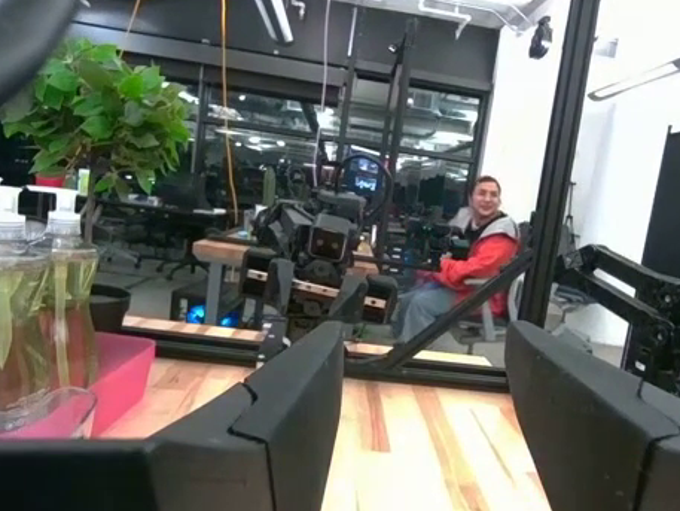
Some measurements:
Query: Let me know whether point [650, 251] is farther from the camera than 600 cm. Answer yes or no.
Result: no
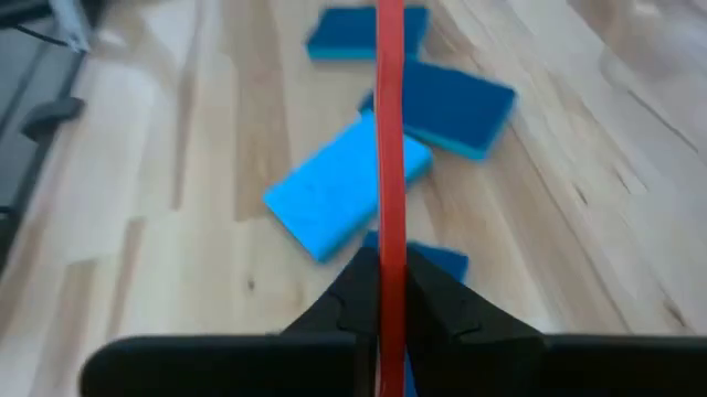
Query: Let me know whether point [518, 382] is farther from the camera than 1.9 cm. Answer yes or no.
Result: yes
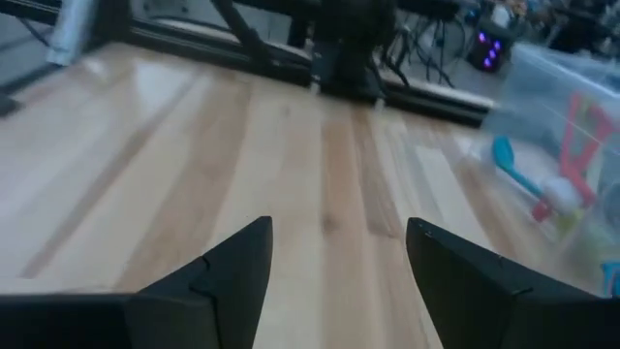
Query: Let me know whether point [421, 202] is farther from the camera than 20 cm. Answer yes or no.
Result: yes
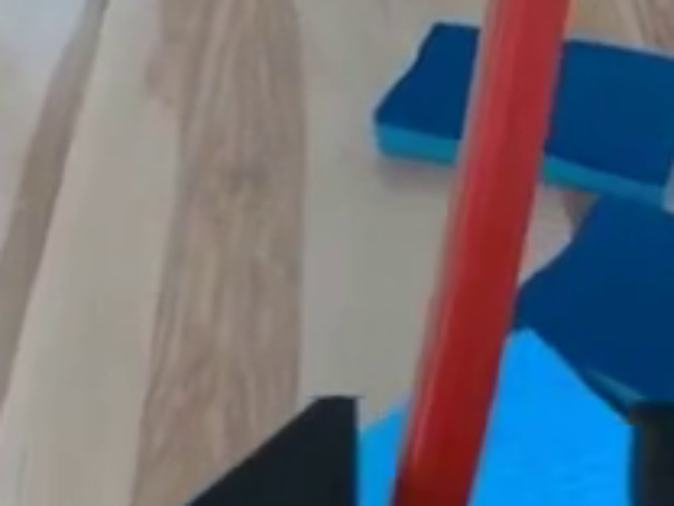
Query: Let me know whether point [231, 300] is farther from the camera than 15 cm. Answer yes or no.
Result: yes
